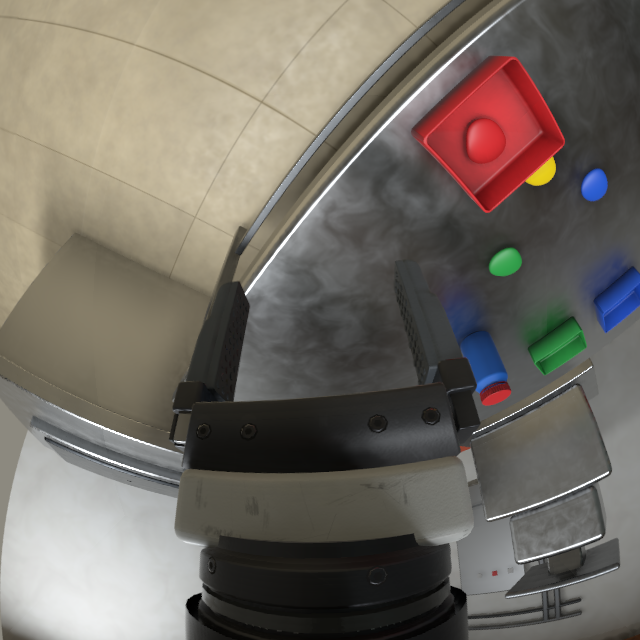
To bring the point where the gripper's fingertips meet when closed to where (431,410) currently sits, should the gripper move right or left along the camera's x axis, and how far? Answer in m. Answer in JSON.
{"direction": "right", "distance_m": 0.027}

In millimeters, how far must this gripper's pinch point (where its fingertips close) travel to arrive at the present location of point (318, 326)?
347

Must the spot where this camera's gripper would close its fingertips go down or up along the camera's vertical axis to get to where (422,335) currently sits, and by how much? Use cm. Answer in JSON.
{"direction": "down", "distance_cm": 2.2}

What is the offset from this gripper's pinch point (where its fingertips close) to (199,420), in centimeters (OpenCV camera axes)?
(-3.2, 4.4, -5.9)

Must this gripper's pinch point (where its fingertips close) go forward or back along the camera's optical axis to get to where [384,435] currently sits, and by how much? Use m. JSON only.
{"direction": "back", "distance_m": 0.068}

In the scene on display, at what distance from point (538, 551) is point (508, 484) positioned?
0.425 metres

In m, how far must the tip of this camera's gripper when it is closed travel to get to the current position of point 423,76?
0.262

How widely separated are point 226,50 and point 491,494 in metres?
2.244

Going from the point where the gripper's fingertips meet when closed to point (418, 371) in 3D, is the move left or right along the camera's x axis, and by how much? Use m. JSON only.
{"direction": "right", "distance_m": 0.035}

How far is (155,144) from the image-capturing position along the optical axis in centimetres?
90.6

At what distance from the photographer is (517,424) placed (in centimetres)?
117.1

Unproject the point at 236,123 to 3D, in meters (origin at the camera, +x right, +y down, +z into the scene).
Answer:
(-0.318, -0.748, 0.893)

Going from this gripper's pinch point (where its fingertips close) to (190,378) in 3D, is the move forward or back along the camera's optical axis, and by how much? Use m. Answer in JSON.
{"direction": "back", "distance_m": 0.037}

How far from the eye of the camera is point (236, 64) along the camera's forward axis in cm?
71.5

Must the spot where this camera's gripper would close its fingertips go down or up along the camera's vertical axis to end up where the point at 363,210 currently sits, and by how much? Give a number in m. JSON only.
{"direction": "up", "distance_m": 0.113}

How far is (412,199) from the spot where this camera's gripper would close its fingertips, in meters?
0.246

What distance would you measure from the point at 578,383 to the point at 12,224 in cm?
334.9

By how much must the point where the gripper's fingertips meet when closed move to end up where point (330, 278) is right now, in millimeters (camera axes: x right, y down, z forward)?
(16, -41, 271)

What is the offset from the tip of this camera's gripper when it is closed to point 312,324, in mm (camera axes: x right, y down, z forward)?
(-11, 24, 342)

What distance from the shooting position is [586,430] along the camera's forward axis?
846 mm
